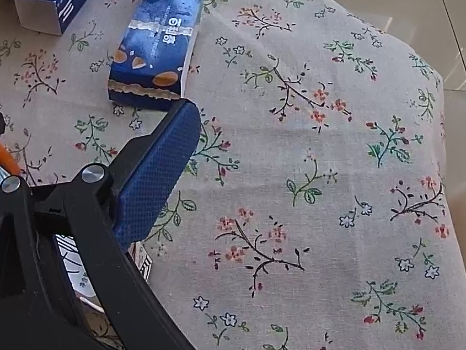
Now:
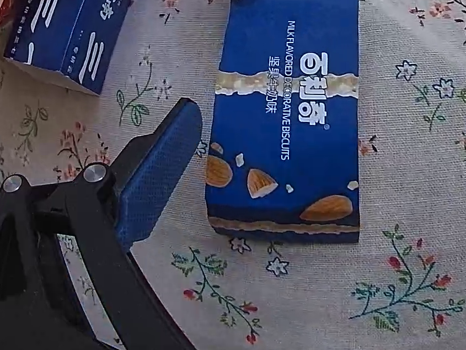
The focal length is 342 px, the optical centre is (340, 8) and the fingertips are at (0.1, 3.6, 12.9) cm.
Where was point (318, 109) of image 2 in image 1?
[171, 38]
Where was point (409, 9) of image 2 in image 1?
[231, 19]
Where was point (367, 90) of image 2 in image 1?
[199, 47]
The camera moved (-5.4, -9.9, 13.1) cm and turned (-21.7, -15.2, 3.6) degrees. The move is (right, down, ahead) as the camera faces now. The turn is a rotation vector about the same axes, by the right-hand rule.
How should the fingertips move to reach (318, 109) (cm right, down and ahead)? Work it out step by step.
In image 1: (171, 38)
Lens distortion: significant, but it mostly cancels in the depth
Without the rotation = (171, 38) rotated by (21.7, 15.2, -3.6) degrees = (268, -85)
Disparity in y = -85 − 109 = -194 px
Pixels from centre = -85 − 8 = -93 px
Depth = (focal length × move down − pixels from centre × move ahead) / disparity = (342 × (-9.9) − (-93) × 13.1) / (-194) = (-3385.8 − (-1218.3)) / (-194) = -2167.5 / (-194) = 11.2 cm
Right of the camera = (x − centre x) × depth / focal length = (318 − 340) × 11.2 / 342 = -0.7 cm
Down from the camera = (y − centre y) × depth / focal length = (109 − 8) × 11.2 / 342 = 3.3 cm
Offset = (right, down, depth) − fingertips = (-0.7, 3.3, 11.2) − (0.1, 3.6, 12.9) = (-0.8, -0.3, -1.7) cm
Between the fingers? yes
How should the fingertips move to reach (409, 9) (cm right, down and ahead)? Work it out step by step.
In image 1: (231, 19)
Lens distortion: small
Without the rotation = (231, 19) rotated by (21.7, 15.2, -3.6) degrees = (319, -109)
Disparity in y = -109 − 9 = -118 px
Pixels from centre = -109 − 8 = -117 px
Depth = (focal length × move down − pixels from centre × move ahead) / disparity = (342 × (-9.9) − (-117) × 13.1) / (-118) = (-3385.8 − (-1532.7)) / (-118) = -1853.1 / (-118) = 15.7 cm
Right of the camera = (x − centre x) × depth / focal length = (409 − 340) × 15.7 / 342 = 3.2 cm
Down from the camera = (y − centre y) × depth / focal length = (9 − 8) × 15.7 / 342 = 0.0 cm
Offset = (right, down, depth) − fingertips = (3.2, 0.0, 15.7) − (0.1, 3.6, 12.9) = (3.1, -3.6, 2.8) cm
Between the fingers? no
